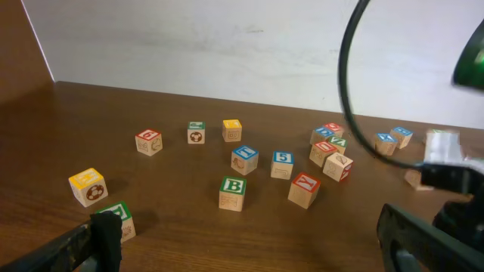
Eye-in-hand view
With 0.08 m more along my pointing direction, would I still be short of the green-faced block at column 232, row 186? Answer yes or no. Yes.
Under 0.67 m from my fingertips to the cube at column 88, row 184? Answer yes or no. Yes.
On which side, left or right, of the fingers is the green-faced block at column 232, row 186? Left.
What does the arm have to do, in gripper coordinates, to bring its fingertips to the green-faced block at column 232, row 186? Left 0.012 m, then down 0.124 m, then forward 0.184 m.
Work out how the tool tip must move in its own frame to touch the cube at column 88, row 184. Left 0.187 m, then down 0.111 m, then forward 0.170 m.
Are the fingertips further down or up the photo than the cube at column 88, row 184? Down.
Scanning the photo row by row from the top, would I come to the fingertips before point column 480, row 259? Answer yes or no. Yes.
